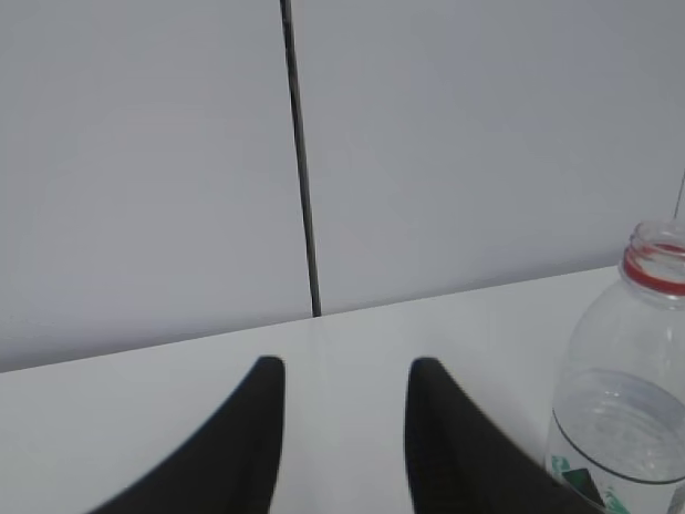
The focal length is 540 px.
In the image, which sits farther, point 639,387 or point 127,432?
point 127,432

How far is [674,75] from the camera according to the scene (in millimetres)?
504

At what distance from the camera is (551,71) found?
1.548ft

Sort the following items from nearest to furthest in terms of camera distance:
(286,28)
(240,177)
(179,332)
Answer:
(286,28) < (240,177) < (179,332)

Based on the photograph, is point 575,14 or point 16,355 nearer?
point 575,14

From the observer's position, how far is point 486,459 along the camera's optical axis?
0.081m

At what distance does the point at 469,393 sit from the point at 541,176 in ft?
0.744

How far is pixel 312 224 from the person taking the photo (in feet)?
1.630

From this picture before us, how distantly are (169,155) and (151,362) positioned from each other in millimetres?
190

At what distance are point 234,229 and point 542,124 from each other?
0.297 meters

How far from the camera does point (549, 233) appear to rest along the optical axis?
56.8 centimetres

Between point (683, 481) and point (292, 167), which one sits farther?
point (292, 167)

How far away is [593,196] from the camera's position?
55.6cm

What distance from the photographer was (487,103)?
47.4cm

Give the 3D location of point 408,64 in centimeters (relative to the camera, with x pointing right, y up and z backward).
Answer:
(5.4, 15.6, -43.8)

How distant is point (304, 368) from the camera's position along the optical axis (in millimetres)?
476

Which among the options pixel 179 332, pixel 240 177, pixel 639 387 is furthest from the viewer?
pixel 179 332

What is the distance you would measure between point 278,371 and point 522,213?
0.482 m

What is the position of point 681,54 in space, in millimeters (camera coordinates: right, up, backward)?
(307, 184, -494)

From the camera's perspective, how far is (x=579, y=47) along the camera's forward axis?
0.466 meters

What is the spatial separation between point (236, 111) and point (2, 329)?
28.8 cm

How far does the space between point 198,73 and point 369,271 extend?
0.793 ft

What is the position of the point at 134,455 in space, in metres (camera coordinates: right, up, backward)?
(-0.152, -0.145, -0.406)
